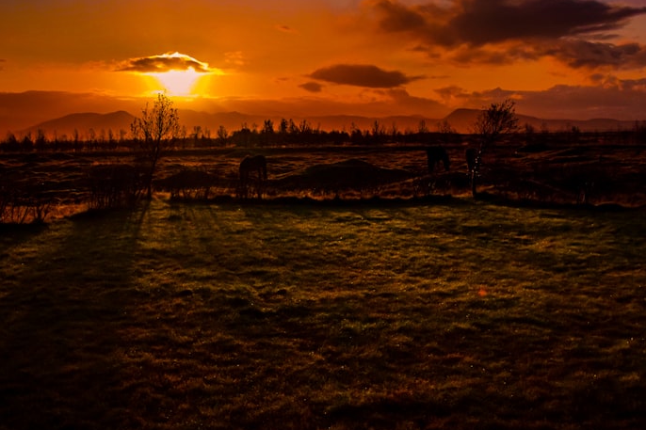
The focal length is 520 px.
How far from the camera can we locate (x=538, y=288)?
17.7 meters

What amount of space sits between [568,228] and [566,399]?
17.9 metres

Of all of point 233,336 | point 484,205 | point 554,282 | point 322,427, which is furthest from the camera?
point 484,205

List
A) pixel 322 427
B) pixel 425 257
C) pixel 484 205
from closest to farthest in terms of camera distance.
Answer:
1. pixel 322 427
2. pixel 425 257
3. pixel 484 205

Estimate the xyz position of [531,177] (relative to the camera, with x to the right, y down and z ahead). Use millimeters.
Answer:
(22458, -4022, 54757)

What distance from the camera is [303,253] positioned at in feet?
74.9

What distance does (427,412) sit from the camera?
1037 cm

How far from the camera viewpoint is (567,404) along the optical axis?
10.4 metres

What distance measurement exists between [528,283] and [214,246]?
13.6 meters

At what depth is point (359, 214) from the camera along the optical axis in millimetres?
31613

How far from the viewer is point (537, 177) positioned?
55153 mm

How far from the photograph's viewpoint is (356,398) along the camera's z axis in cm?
1097

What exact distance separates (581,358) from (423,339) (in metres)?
3.84

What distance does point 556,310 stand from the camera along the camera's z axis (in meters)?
15.6

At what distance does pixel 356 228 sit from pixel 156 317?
13872 mm

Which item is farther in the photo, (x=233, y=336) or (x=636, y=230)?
(x=636, y=230)

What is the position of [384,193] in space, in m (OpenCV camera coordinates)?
(4.95, -1.72, 41.20)

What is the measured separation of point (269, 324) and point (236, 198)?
22.7 meters

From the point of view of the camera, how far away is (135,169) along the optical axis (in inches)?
1460

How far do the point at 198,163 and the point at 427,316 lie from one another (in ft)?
221

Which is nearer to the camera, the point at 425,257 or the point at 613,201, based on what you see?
the point at 425,257

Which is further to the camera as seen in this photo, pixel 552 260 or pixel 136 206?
pixel 136 206

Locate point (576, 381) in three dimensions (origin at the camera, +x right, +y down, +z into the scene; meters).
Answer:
(5.55, 3.64, 11.26)
